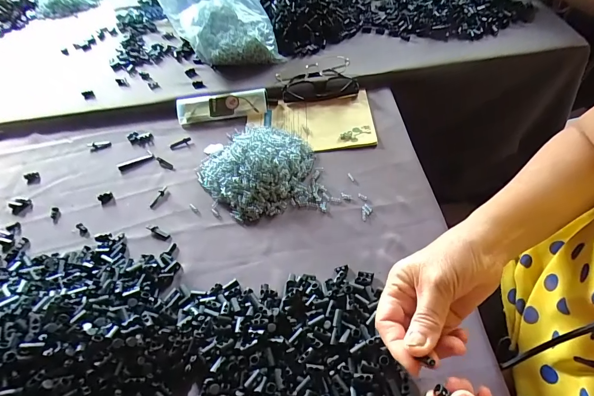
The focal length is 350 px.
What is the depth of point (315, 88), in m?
0.600
